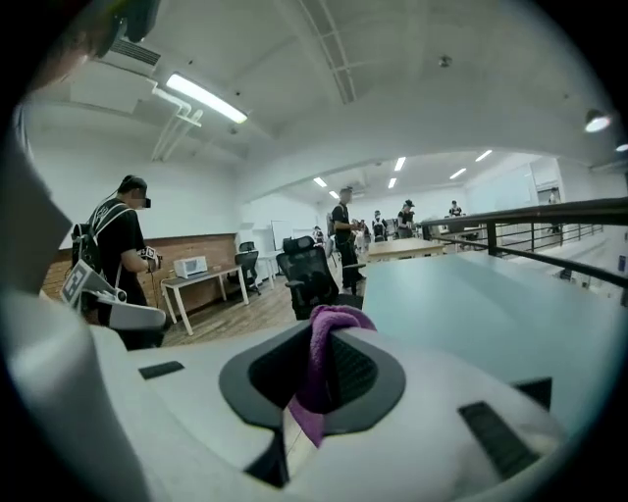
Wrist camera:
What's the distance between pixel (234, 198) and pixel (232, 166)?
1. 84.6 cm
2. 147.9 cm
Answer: 1
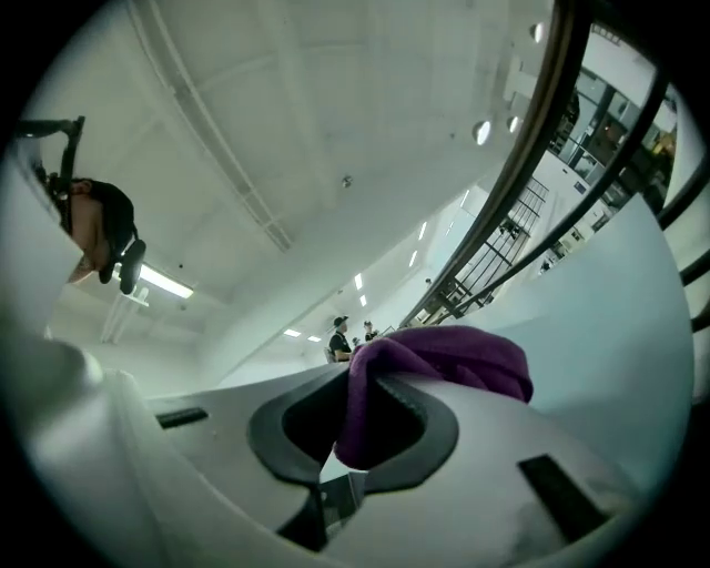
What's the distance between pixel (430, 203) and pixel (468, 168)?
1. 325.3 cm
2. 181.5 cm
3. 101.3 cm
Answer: 2
